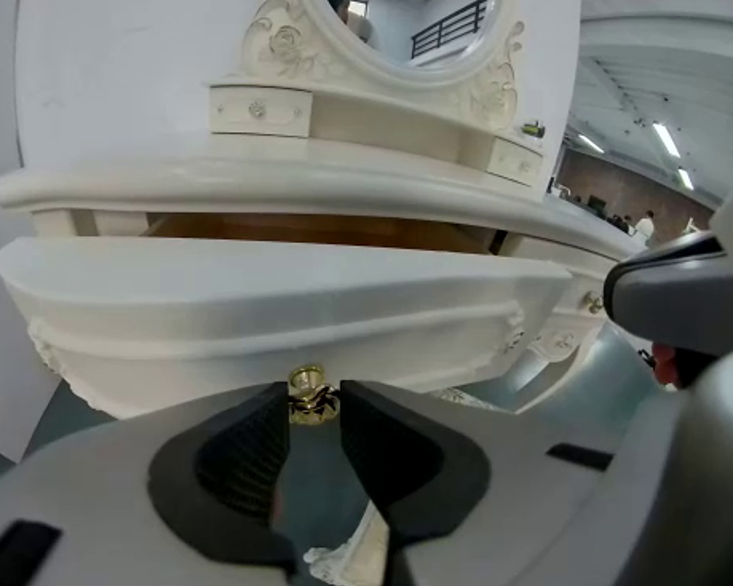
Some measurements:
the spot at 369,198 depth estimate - 14.3 cm
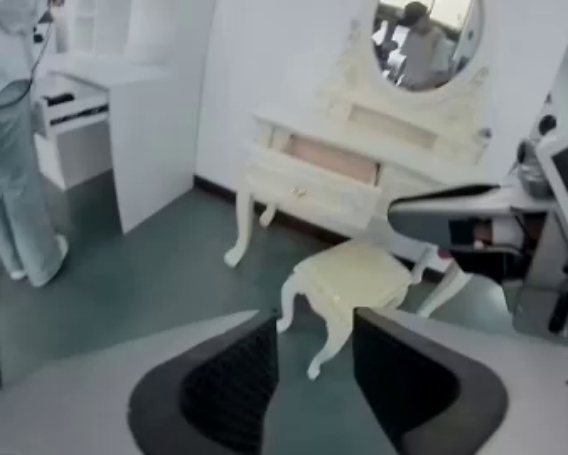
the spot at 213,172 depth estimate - 155.4 cm
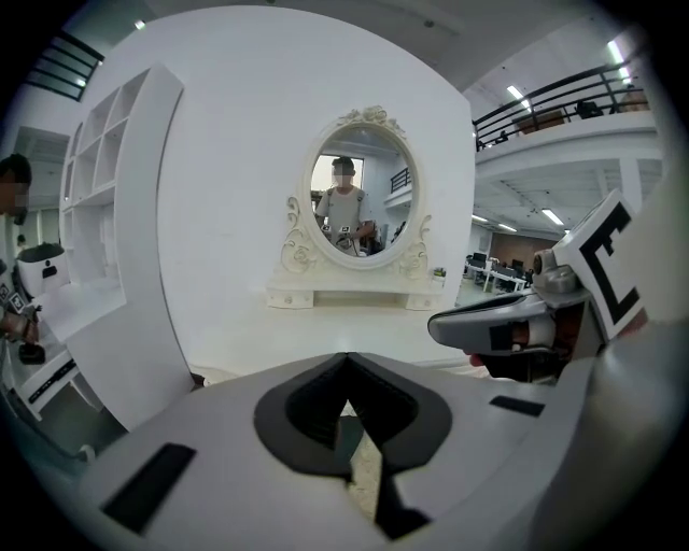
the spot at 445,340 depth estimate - 13.0 cm
